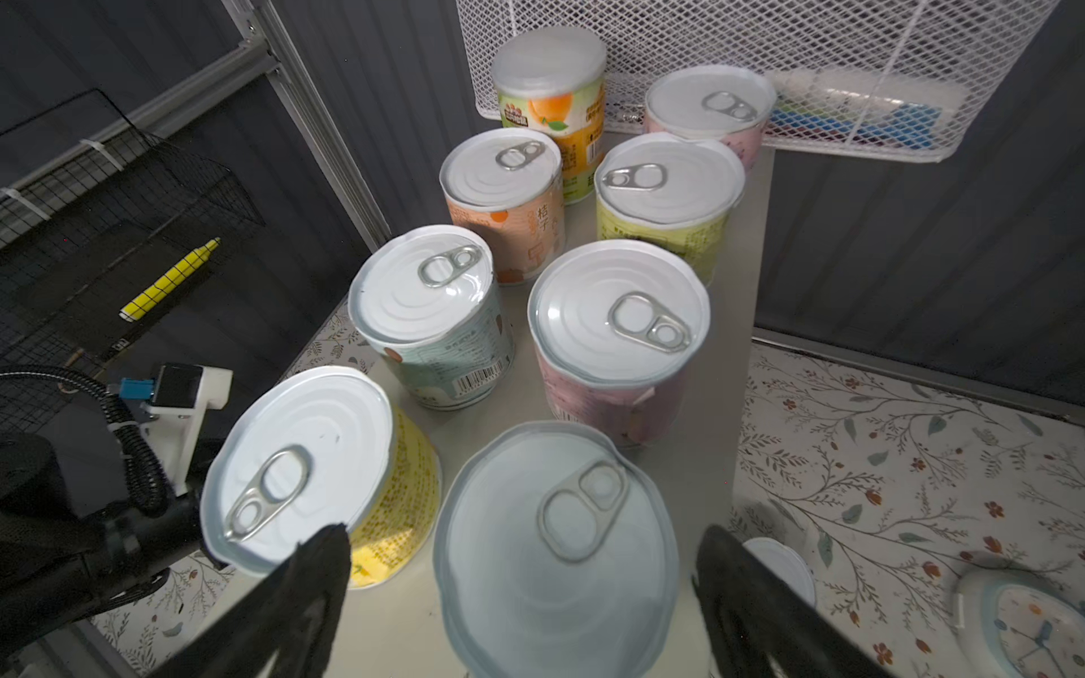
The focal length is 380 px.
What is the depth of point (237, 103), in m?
0.582
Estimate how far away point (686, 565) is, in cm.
16.0
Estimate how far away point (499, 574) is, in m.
0.117
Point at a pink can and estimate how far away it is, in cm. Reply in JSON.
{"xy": [619, 316], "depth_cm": 16.0}
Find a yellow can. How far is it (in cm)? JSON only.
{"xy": [548, 69], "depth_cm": 23.8}
